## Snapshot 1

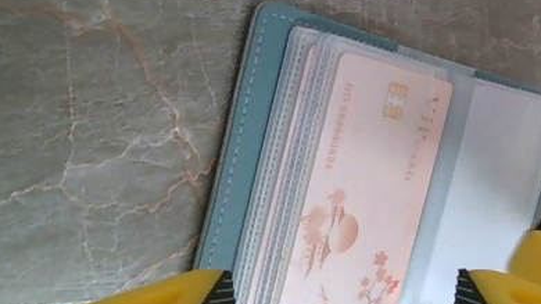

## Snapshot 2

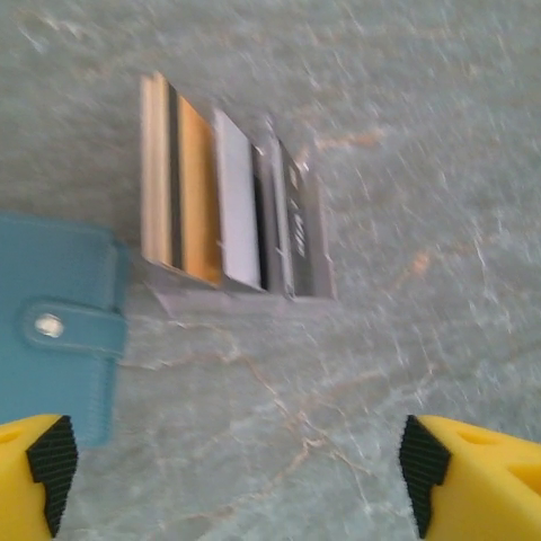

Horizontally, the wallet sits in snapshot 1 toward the right.
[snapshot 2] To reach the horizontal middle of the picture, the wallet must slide right.
